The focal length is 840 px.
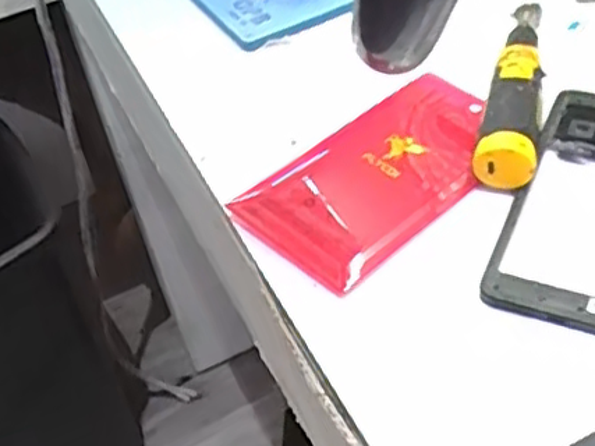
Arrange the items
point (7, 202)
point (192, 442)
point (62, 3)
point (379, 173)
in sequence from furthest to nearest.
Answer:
point (192, 442)
point (7, 202)
point (62, 3)
point (379, 173)

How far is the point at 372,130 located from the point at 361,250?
0.272ft

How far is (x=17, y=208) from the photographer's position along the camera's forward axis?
45.37 inches

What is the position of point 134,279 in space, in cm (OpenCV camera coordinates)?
(-28.4, 9.8, 147.4)

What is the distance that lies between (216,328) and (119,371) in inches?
6.44

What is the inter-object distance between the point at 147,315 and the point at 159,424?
8.26 inches

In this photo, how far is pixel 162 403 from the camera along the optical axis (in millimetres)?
1291

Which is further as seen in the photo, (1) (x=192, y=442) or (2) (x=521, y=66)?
(1) (x=192, y=442)

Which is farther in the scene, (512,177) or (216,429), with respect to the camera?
(216,429)

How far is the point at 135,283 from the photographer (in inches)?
58.36

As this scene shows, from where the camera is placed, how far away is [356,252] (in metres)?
0.416

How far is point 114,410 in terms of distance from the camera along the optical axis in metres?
1.341

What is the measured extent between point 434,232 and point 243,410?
0.912 metres

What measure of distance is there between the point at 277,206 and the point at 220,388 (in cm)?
90.5

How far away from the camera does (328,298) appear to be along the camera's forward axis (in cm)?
40.5

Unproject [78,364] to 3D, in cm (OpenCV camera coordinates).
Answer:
(-31.4, 20.3, 121.7)

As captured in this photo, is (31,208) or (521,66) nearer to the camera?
(521,66)

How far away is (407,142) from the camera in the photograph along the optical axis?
46.1cm

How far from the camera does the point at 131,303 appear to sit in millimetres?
1425

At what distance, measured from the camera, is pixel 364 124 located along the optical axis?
18.71 inches

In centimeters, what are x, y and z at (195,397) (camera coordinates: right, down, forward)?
(-15.5, 26.7, 128.8)

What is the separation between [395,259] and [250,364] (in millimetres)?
920

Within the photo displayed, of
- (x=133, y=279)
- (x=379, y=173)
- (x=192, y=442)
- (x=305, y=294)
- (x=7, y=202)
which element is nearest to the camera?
(x=305, y=294)
